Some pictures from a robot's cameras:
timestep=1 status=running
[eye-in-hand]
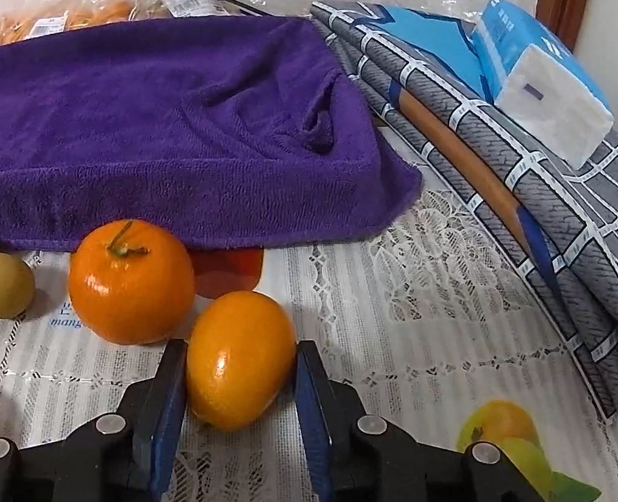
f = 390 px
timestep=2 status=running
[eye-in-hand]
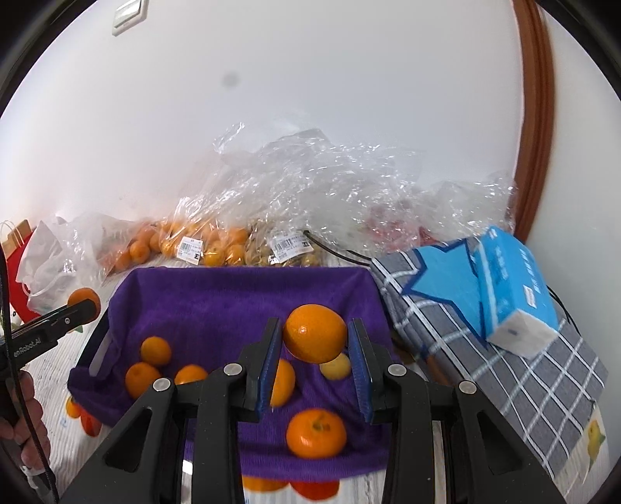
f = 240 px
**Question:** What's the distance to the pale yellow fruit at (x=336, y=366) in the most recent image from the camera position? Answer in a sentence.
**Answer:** The pale yellow fruit at (x=336, y=366) in the most recent image appears at a camera distance of 19.1 centimeters.

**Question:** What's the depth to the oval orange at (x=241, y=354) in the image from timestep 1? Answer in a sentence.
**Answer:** The oval orange at (x=241, y=354) in the image from timestep 1 lies at roughly 9.6 centimeters from the camera.

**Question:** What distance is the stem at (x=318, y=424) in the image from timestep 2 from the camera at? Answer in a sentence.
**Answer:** The distance from the camera to the stem at (x=318, y=424) in the image from timestep 2 is 13.7 centimeters.

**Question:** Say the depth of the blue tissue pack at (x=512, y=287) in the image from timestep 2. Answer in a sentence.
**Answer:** The depth of the blue tissue pack at (x=512, y=287) in the image from timestep 2 is 17.4 centimeters.

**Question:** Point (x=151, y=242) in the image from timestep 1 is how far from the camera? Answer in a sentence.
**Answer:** The depth of point (x=151, y=242) in the image from timestep 1 is 11.1 centimeters.

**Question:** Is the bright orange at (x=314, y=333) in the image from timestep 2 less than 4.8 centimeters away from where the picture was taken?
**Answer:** No.

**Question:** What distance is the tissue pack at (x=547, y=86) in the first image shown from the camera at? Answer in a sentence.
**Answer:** Looking through the camera, the tissue pack at (x=547, y=86) in the first image shown is about 19.8 centimeters away.

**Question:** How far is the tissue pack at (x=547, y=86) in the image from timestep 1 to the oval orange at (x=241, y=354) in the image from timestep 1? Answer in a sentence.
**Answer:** The tissue pack at (x=547, y=86) in the image from timestep 1 and the oval orange at (x=241, y=354) in the image from timestep 1 sit about 24.1 centimeters from each other.

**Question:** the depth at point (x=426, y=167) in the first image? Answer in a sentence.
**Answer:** The distance between the lens and point (x=426, y=167) in the first image is 21.2 centimeters.

